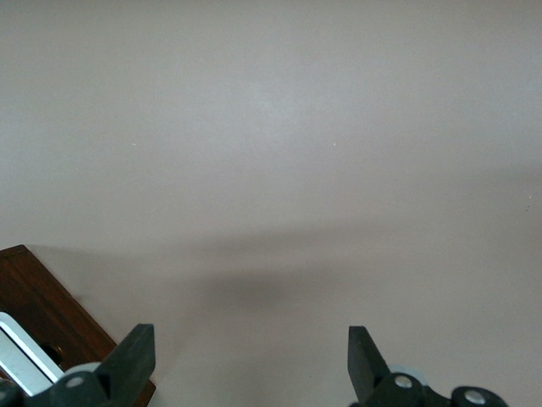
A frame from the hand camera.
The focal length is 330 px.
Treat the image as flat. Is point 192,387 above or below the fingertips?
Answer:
Below
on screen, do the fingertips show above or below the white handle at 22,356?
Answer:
Above
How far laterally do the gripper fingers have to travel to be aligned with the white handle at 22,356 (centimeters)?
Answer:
Left by 31.2 centimeters
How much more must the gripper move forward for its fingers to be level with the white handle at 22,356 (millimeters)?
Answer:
237 millimeters
